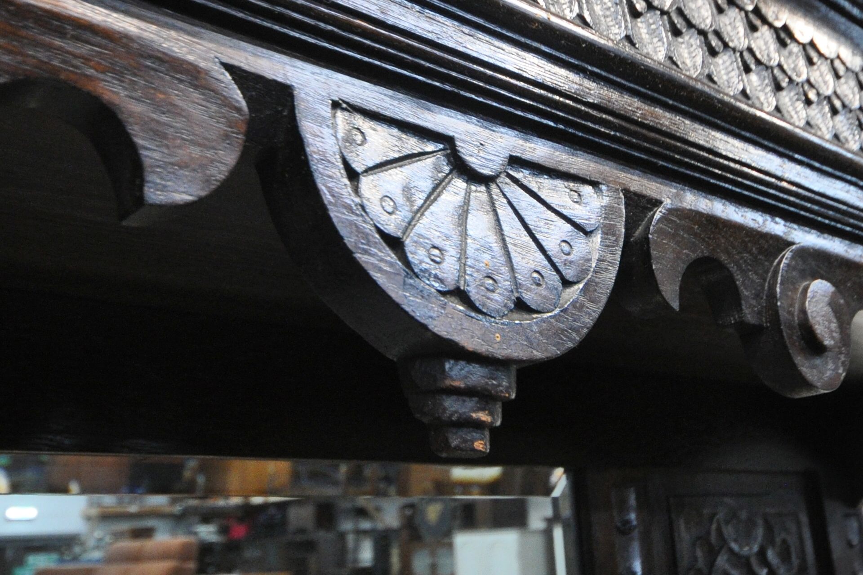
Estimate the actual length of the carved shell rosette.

about 10.5 cm

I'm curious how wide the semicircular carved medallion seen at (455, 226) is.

about 13.0 cm

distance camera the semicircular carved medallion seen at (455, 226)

about 40.3 cm

